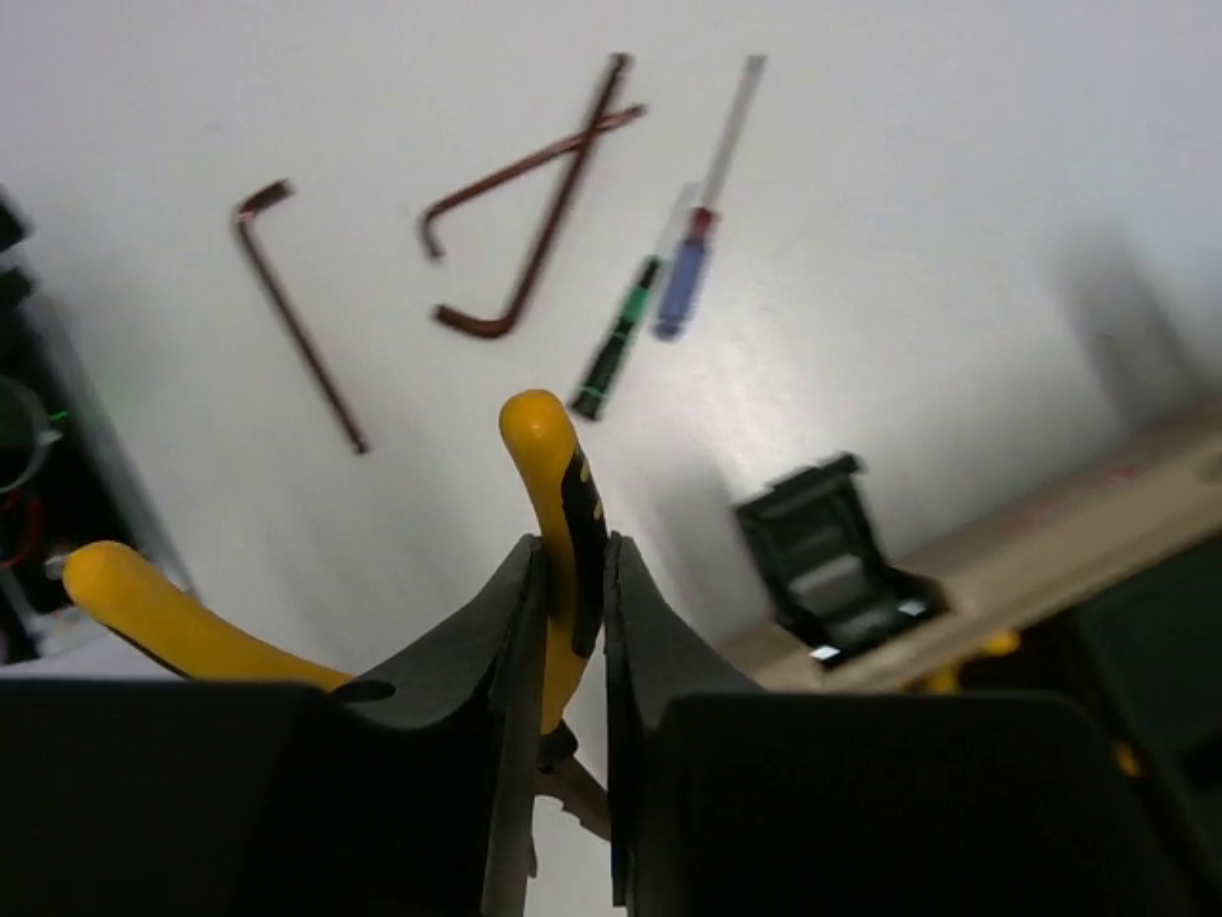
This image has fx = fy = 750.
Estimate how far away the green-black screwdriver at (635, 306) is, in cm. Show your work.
Actual span ≈ 14.8 cm
Endpoints: (581, 415), (696, 186)
Apparent span = √((696 - 581)² + (415 - 186)²) = 256 px
Distance = focal length × actual span / apparent span = 750 × 14.8 / 256 = 43.4 cm
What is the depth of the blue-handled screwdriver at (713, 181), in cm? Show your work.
Actual span ≈ 17.4 cm
Endpoints: (666, 339), (751, 56)
Apparent span = √((751 - 666)² + (339 - 56)²) = 295 px
Distance = focal length × actual span / apparent span = 750 × 17.4 / 295 = 44.2 cm
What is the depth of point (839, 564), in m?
0.29
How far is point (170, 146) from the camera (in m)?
0.43
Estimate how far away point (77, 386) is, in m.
0.43
